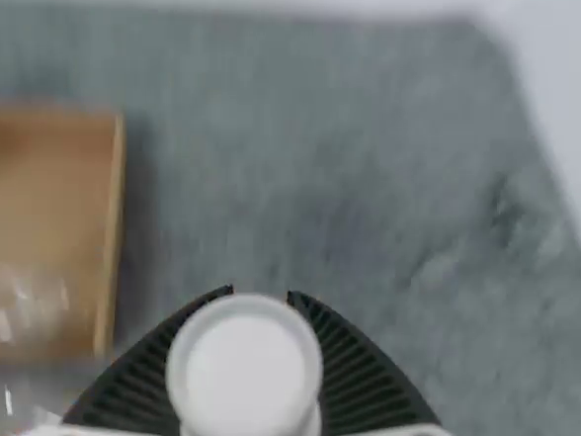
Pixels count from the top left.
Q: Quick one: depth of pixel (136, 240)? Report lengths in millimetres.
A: approx. 338 mm
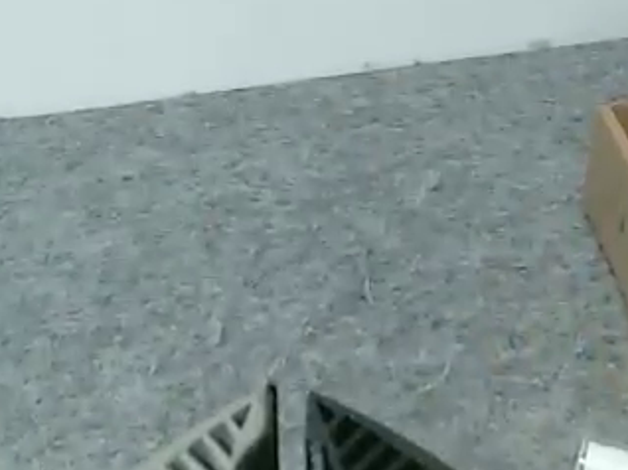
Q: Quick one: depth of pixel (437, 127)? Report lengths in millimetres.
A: approx. 540 mm
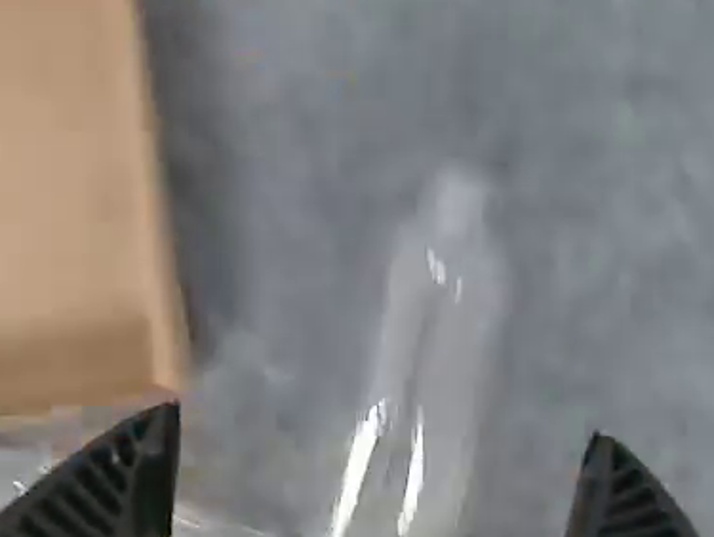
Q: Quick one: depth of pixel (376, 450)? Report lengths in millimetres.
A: approx. 256 mm
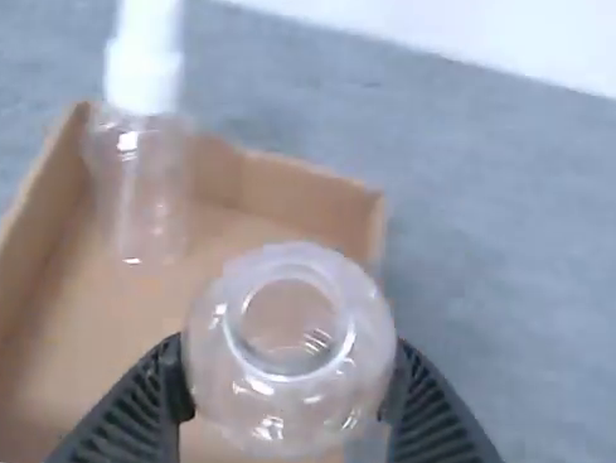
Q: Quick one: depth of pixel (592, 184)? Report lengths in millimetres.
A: approx. 460 mm
